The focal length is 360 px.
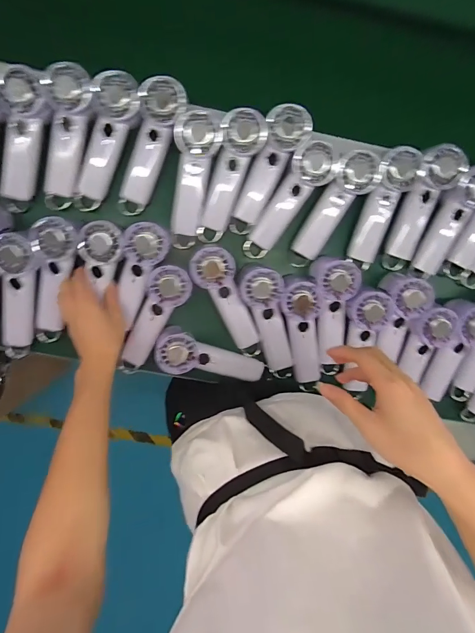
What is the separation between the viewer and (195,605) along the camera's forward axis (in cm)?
26.6

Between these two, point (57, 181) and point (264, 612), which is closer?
point (264, 612)

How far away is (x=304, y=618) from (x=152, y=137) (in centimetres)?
55.9

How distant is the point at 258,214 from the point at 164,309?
20.8cm

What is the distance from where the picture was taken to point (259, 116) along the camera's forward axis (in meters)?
0.49

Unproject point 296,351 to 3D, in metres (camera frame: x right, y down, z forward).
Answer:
(0.097, 0.056, 0.597)

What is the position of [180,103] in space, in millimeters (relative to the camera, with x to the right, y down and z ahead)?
(-80, -298, 485)

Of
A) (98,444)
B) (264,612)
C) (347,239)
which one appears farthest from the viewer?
(347,239)

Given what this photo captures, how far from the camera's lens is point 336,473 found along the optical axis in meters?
0.36

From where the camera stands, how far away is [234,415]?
1.511ft

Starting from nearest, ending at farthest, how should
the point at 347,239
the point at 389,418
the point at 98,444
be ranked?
the point at 389,418
the point at 98,444
the point at 347,239

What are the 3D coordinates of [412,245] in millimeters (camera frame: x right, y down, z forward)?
(285, -117, 589)

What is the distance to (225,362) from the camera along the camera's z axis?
0.60 metres

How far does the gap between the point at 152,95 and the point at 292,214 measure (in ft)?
0.86

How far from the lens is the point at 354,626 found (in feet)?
0.76

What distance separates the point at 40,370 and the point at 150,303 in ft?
3.08

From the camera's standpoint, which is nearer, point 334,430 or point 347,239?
point 334,430

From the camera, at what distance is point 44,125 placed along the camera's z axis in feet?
1.64

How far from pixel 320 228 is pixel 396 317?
188 millimetres

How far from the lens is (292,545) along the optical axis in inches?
11.48

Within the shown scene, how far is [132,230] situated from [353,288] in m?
0.34

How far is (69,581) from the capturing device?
334 mm

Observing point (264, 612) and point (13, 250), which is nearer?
point (264, 612)
